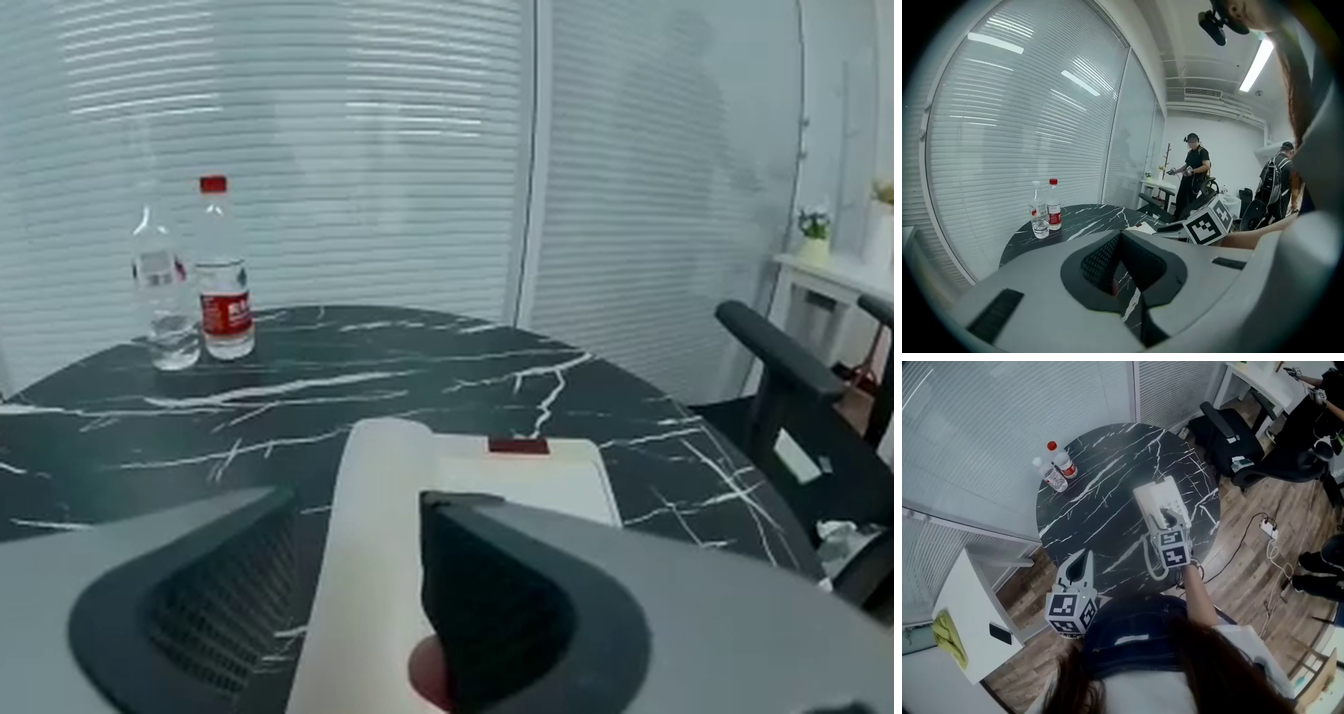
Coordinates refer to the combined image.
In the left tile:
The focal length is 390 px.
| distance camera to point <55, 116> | 0.333m |
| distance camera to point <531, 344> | 0.549m |
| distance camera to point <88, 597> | 0.040m |
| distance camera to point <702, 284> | 0.995m |
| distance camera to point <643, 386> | 0.470m |
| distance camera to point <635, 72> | 0.652m |
